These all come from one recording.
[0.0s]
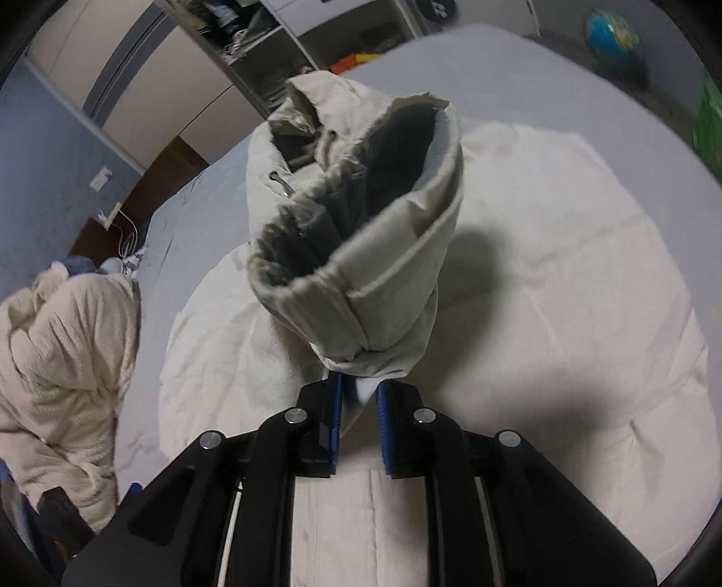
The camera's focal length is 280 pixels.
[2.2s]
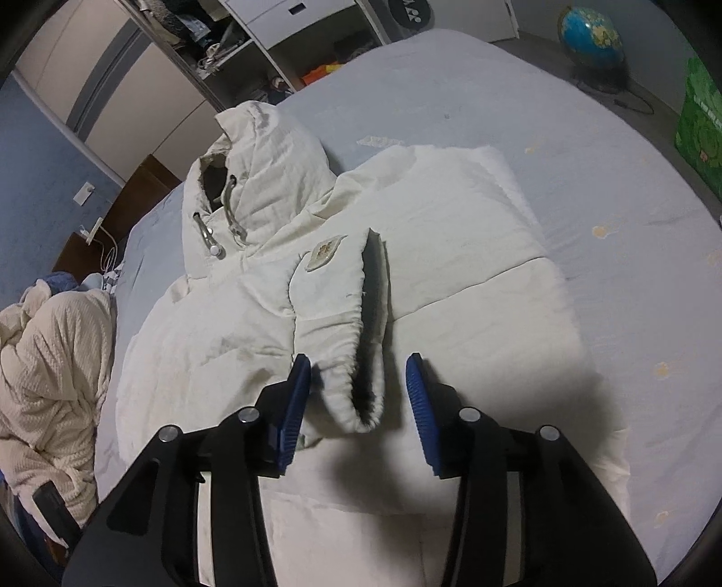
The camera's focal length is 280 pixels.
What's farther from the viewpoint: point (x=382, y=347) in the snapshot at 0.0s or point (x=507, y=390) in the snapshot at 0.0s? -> Point (x=507, y=390) in the snapshot at 0.0s
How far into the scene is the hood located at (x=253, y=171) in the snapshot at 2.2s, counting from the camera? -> 264 mm
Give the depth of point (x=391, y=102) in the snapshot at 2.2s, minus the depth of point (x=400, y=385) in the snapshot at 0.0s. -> 284 mm
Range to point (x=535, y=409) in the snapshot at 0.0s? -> 131 mm
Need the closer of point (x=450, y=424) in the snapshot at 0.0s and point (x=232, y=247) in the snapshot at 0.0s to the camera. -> Point (x=450, y=424) in the snapshot at 0.0s
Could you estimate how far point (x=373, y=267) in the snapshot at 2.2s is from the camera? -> 159 mm
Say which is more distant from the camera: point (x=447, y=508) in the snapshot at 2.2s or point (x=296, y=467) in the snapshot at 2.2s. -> Point (x=296, y=467) in the snapshot at 2.2s
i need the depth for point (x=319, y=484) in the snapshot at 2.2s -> 149 mm
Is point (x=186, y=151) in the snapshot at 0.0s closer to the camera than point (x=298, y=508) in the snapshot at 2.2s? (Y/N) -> N
